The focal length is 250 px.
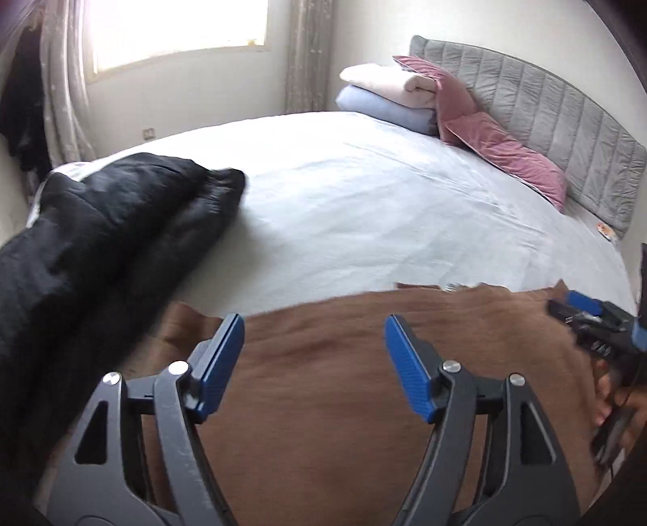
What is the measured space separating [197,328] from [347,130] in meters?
0.891

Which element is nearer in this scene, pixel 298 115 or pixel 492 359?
pixel 492 359

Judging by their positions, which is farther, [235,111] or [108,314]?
[235,111]

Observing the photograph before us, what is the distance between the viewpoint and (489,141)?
83.8cm

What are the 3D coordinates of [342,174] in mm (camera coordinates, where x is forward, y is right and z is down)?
(527, 63, -178)

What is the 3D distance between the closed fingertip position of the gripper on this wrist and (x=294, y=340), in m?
0.057

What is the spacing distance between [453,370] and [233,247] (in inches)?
11.84

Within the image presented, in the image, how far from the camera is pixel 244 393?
0.491 ft

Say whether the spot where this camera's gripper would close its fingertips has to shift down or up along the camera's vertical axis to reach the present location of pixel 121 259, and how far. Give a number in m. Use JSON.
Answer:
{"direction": "up", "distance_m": 0.030}

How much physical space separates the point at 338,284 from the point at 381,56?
199.8 centimetres

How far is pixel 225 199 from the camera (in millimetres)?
300

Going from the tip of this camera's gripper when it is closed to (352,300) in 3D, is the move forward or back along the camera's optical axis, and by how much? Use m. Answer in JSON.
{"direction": "forward", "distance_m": 0.069}

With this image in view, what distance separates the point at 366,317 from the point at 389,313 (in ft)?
0.064

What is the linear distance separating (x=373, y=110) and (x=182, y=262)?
125.9cm

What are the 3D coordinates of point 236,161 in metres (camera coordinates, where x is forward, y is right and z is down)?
(0.559, -0.192, -0.231)

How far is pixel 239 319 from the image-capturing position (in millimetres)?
106

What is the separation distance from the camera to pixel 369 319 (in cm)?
18.5

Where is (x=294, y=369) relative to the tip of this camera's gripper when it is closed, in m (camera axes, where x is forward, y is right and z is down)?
(0.030, -0.014, 0.045)

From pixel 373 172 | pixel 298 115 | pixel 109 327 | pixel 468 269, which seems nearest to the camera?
pixel 109 327

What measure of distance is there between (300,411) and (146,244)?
8.72 inches

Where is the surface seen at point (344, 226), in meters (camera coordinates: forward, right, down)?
(0.375, 0.046, -0.043)

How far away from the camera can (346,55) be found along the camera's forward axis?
161.5 centimetres

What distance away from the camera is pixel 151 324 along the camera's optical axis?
21.3 cm

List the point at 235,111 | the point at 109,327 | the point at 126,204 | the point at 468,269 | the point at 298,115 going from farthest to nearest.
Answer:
1. the point at 235,111
2. the point at 298,115
3. the point at 468,269
4. the point at 126,204
5. the point at 109,327

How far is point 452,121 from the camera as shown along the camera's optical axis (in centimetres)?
91.2

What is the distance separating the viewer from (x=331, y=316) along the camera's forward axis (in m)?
0.190
